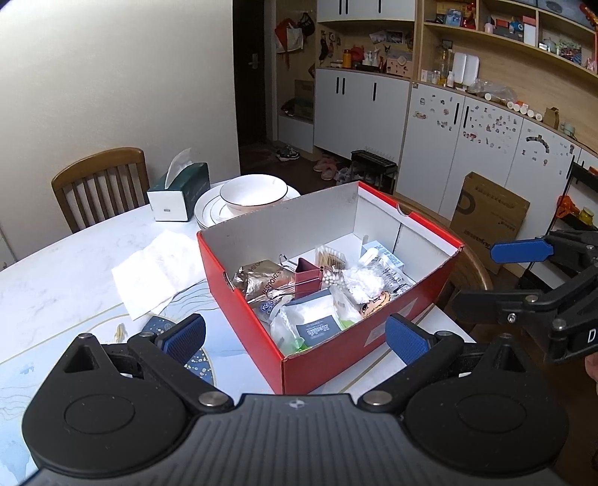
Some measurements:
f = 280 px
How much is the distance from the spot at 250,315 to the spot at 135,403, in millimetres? About 191 millimetres.
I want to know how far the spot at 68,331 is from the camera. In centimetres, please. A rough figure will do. Close to 32 centimetres.
